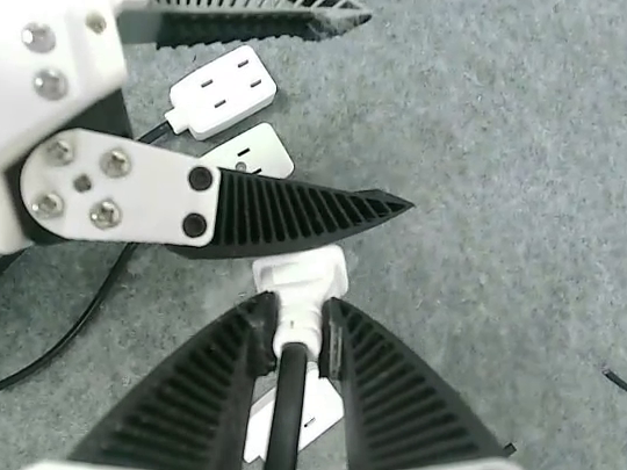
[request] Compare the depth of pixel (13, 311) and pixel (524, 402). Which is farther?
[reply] pixel (524, 402)
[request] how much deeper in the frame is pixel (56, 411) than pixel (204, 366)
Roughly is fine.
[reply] about 16 cm
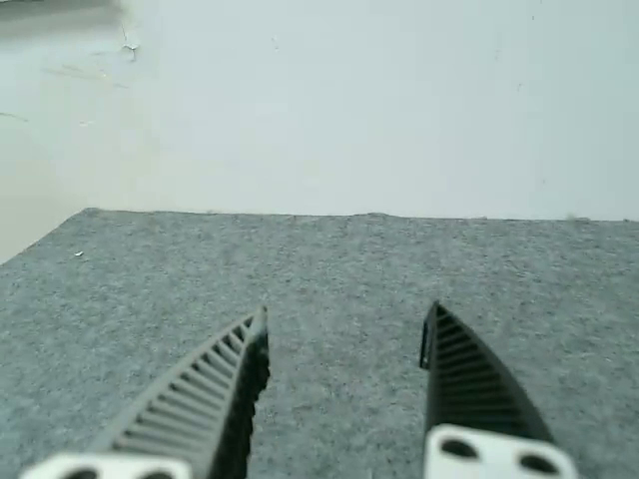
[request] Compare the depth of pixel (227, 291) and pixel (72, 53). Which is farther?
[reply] pixel (72, 53)
